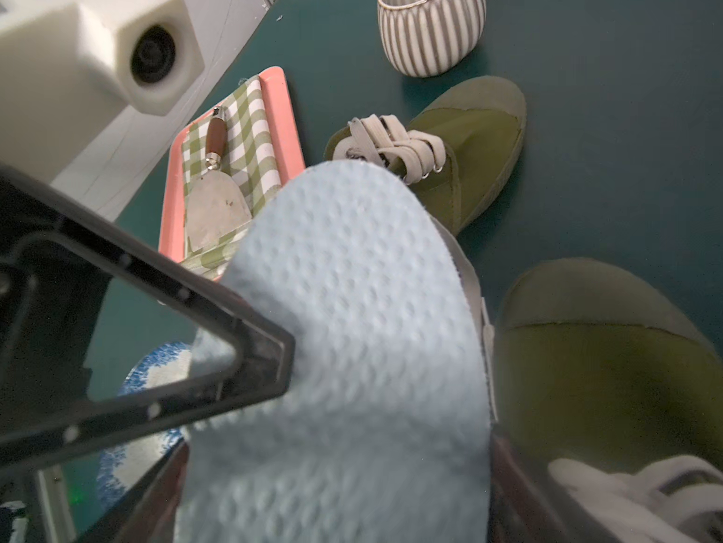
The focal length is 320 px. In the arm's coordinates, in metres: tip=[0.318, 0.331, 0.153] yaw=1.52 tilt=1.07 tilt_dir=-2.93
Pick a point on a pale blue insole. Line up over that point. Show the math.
Pale blue insole: pixel (346, 282)
Where the gripper would land: (349, 441)
Offset right in the picture ≈ 0.011 m
Offset up in the picture ≈ 0.035 m
Picture right, in the arm's axes = (cos(yaw), sin(yaw)) = (cos(1.52), sin(1.52)) = (0.051, 0.999)
Picture up, in the arm's axes = (-sin(yaw), cos(yaw)) = (-0.999, 0.051)
Move = offset right × picture right + offset up × picture up = 0.011 × (0.051, 0.999) + 0.035 × (-0.999, 0.051) = (-0.034, 0.013) m
Target = tip + move = (0.318, 0.331) + (-0.034, 0.013) = (0.284, 0.344) m
Distance to move = √((-0.034)² + 0.013²) = 0.036 m
Lined up already (within 0.02 m)? 0.036 ≥ 0.02, so no
